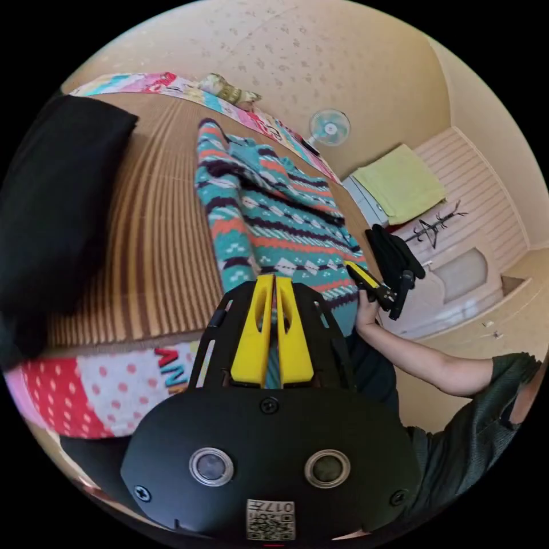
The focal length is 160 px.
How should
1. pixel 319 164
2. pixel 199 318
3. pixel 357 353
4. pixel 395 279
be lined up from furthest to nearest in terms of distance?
pixel 319 164, pixel 395 279, pixel 357 353, pixel 199 318

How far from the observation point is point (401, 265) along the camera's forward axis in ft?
2.859

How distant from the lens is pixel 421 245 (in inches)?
84.59

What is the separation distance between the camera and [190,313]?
0.769 feet

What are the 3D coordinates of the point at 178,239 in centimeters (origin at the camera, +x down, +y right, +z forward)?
(-7.5, -18.2, 26.2)

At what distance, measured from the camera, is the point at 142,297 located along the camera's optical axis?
0.192 metres

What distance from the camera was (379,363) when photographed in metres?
0.479

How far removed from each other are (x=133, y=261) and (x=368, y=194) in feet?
9.842

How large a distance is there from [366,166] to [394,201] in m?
0.768

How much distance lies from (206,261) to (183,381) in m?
0.208

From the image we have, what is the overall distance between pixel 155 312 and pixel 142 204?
21.3cm

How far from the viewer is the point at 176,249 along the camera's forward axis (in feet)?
0.836

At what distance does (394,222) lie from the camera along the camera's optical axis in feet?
6.729

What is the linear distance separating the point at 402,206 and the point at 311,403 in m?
2.998

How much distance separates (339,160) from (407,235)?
173.7 centimetres

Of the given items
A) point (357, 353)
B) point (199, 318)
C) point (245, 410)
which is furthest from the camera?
point (357, 353)

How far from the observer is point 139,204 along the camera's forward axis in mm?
224

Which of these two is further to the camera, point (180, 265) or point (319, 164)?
point (319, 164)

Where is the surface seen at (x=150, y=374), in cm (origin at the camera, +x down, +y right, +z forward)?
(13.2, -17.9, 16.4)

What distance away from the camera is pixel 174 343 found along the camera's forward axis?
204mm

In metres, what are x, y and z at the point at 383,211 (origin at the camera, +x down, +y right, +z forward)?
(-1.103, 1.690, 2.114)

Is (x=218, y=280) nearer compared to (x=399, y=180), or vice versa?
(x=218, y=280)

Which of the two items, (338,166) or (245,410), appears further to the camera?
(338,166)
